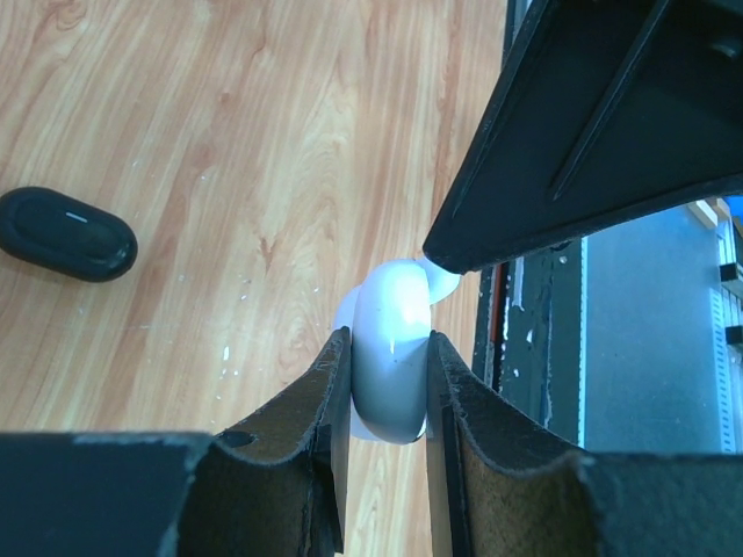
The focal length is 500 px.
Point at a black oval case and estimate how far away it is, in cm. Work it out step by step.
Pixel: (50, 231)
Endpoints: (51, 269), (74, 200)
Apparent size = √((74 − 51)² + (269 − 200)²) = 73 px
Actual size ≈ 3.8 cm
Depth = focal length × actual size ÷ apparent size = 500 × 3.8 ÷ 73 = 26.0 cm
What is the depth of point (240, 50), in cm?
36.5
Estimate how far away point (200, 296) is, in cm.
31.2
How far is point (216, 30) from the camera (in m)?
0.356
